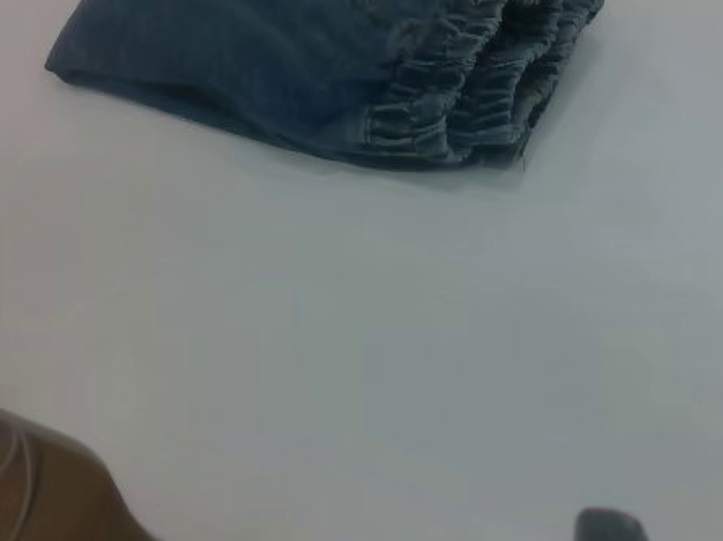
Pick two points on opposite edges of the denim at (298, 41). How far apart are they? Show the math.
Physical span ≈ 27.6 cm
Edge pixels: (57, 41), (575, 41)
Apparent span = 575 - 57 = 518 px
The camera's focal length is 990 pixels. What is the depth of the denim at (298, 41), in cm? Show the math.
Distance = focal length × physical span / apparent span = 990 × 27.6 / 518 = 52.7 cm
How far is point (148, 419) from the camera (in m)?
0.44
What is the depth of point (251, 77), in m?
0.50
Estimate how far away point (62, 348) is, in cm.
46.5
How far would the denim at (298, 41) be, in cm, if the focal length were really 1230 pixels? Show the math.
Distance = focal length × physical span / apparent span = 1230 × 27.6 / 518 = 65.5 cm
